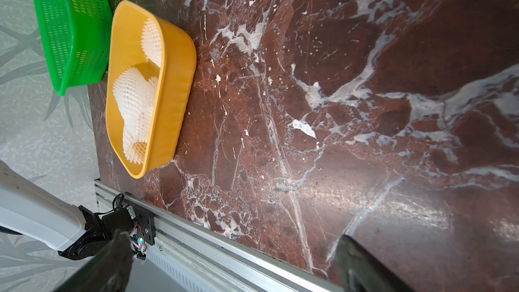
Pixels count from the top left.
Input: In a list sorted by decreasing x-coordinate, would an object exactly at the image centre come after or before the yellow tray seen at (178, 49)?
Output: before
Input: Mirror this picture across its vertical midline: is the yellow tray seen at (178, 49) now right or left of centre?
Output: right
